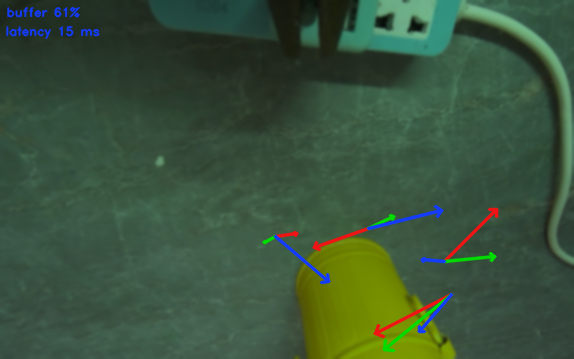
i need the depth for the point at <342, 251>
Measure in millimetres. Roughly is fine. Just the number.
249
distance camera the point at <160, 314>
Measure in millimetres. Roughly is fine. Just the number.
279
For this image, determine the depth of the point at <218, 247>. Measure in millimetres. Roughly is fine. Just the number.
256
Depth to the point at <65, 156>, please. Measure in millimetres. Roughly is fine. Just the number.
218
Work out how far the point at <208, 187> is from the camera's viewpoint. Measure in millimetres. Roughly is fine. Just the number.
235
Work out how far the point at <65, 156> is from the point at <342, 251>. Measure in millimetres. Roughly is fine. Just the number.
206
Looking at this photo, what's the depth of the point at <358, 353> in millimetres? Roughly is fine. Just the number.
174
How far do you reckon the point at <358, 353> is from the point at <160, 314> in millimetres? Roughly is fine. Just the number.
189
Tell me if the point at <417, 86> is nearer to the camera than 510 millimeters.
yes
